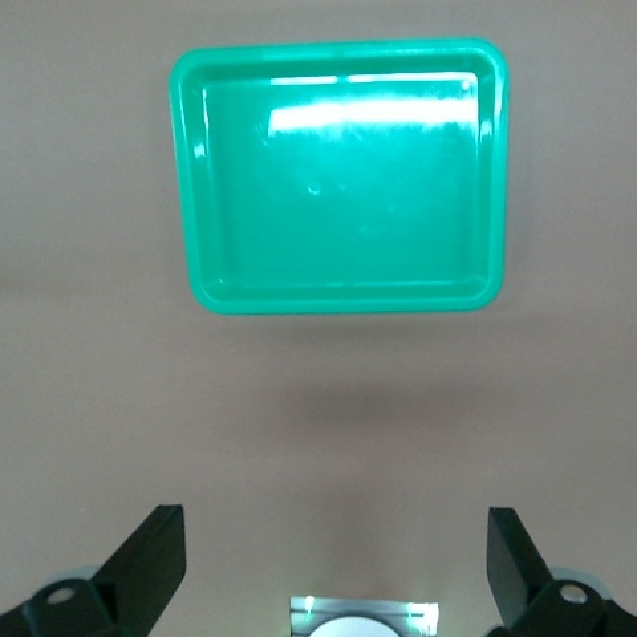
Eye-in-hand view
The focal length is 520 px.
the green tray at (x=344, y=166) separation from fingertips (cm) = 43.8
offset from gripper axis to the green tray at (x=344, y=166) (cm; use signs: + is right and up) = -1.8, 19.4
